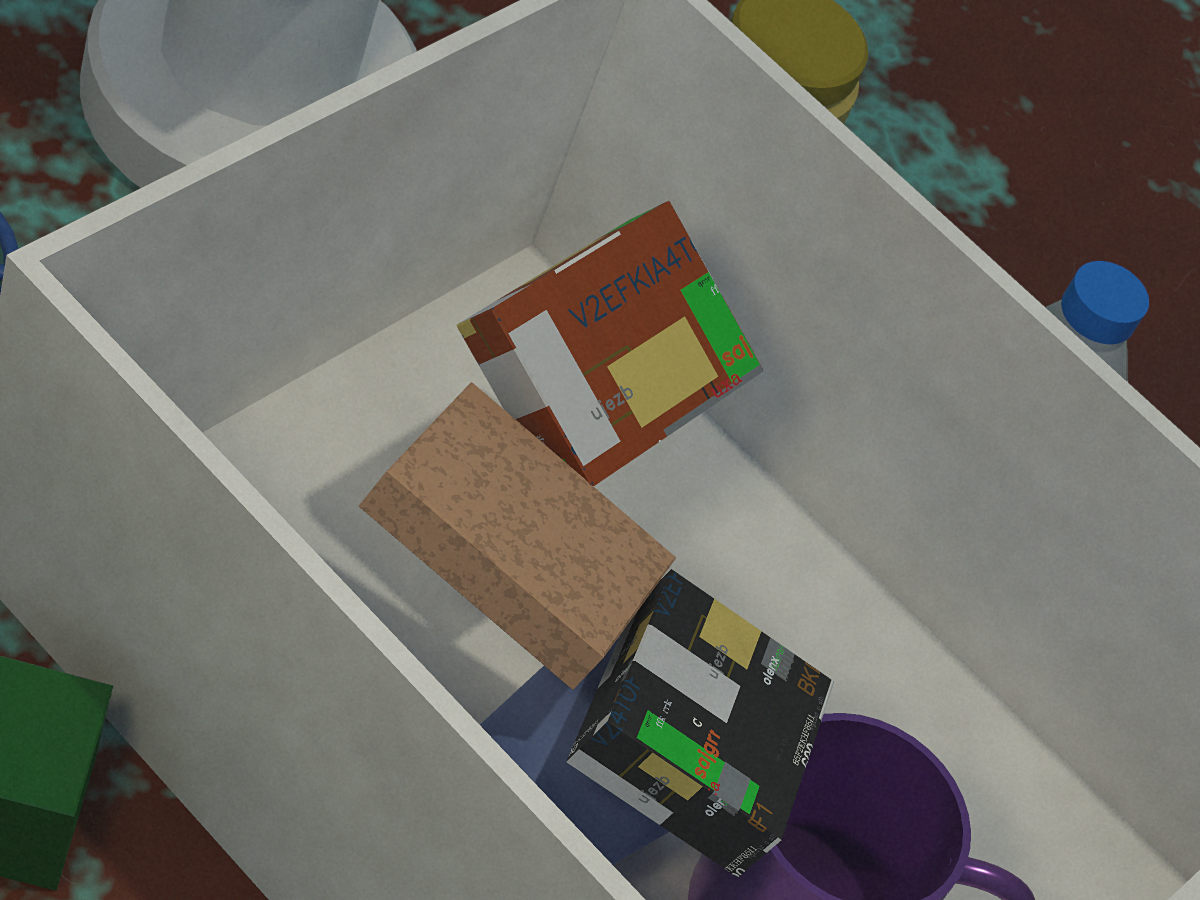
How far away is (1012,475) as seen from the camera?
104.3cm

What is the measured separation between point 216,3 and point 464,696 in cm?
29.2

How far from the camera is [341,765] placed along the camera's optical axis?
2.911 feet

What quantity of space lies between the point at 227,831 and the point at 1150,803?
1.171 ft

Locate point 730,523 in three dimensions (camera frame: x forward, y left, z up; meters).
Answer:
(1.121, -0.053, -0.030)

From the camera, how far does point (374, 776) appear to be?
2.872 feet

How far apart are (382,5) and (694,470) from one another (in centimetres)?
24.9

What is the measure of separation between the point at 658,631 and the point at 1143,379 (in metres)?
0.394

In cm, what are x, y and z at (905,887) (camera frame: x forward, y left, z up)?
(101.2, -11.1, -15.9)

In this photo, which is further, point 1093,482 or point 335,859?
point 1093,482

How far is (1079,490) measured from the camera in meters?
1.022

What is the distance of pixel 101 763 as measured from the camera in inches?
38.71

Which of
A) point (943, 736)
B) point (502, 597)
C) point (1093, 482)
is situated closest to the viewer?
point (502, 597)

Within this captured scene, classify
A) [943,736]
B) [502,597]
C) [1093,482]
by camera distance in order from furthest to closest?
1. [943,736]
2. [1093,482]
3. [502,597]

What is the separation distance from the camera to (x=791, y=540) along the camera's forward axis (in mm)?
1125

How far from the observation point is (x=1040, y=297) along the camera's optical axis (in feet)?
4.107

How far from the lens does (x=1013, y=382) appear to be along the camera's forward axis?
40.17 inches

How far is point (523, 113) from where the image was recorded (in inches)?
42.57

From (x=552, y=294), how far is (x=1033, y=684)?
26.5 centimetres

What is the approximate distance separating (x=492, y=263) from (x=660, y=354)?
196mm

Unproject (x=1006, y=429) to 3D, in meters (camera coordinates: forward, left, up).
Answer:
(1.034, -0.151, 0.008)

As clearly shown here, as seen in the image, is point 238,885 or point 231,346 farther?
point 231,346

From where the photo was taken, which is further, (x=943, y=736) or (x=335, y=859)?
(x=943, y=736)
